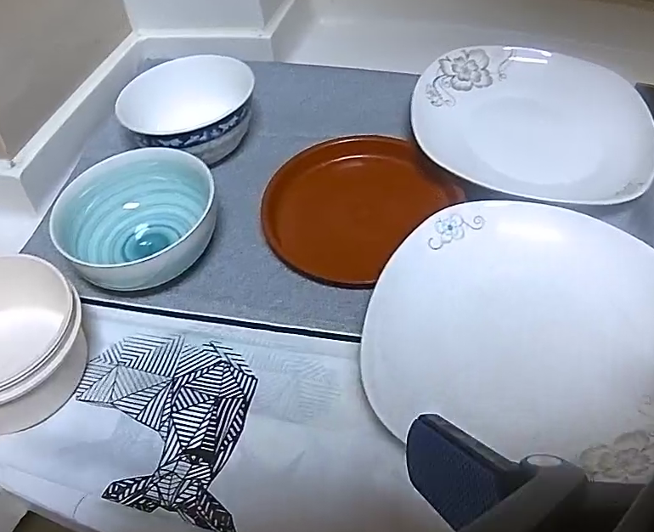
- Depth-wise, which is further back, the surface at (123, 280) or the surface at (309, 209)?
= surface at (309, 209)
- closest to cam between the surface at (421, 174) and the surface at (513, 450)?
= surface at (513, 450)
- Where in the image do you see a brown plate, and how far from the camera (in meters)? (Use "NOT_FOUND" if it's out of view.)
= (352, 217), 0.444 metres
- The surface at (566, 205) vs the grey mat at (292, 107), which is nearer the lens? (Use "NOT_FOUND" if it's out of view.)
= surface at (566, 205)
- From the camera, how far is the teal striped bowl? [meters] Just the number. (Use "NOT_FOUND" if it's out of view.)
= 0.438
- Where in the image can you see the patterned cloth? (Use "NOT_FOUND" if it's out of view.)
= (190, 413)
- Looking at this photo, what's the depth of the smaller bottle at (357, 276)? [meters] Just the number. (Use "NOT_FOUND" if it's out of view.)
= NOT_FOUND
